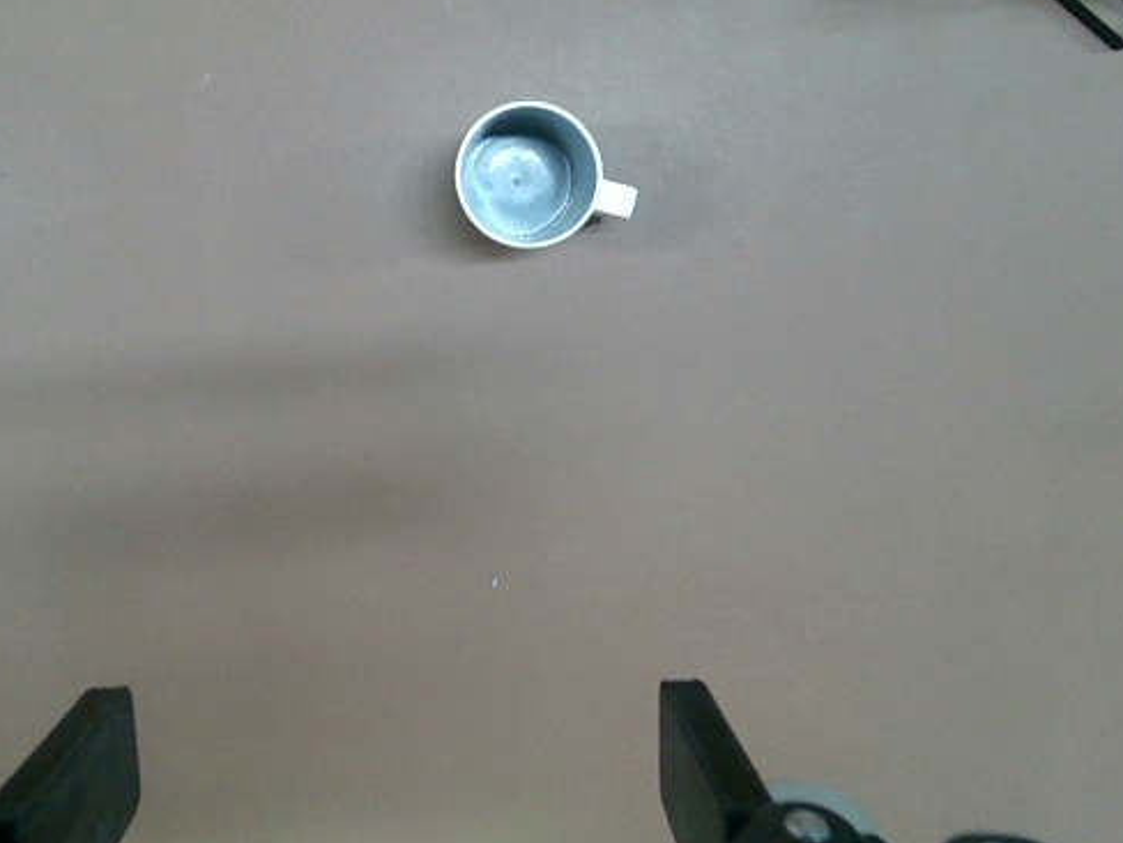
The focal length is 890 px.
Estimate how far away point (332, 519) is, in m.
0.635
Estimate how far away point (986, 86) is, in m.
0.583
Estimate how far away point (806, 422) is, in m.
0.622
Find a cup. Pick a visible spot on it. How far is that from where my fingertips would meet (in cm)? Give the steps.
Where the fingertips would meet: at (402, 696), depth ≈ 16.4 cm
Cup: at (530, 166), depth ≈ 57.8 cm
Ahead = object depth − fingertip depth = 57.8 − 16.4 = 41.4 cm
Right of the fingertips ≈ 5.5 cm
Down from the fingertips ≈ -19.3 cm
Straight-line distance = √(ahead² + right² + down²) = √(41.4² + 5.5² + (-19.3)²) = 46.0 cm
